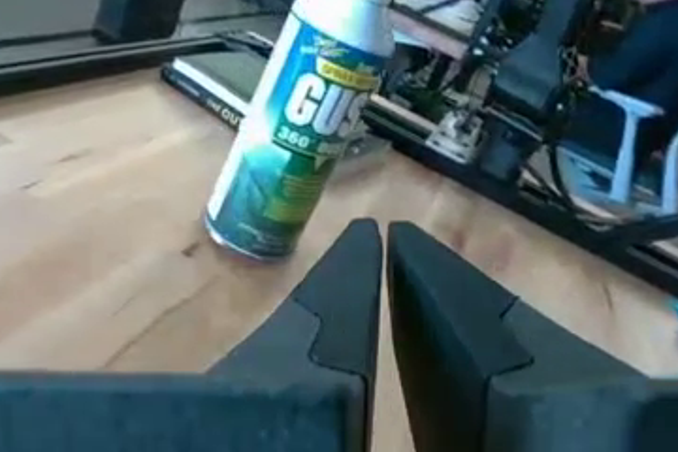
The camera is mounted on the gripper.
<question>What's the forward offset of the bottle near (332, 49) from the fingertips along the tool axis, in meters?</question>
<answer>0.238</answer>
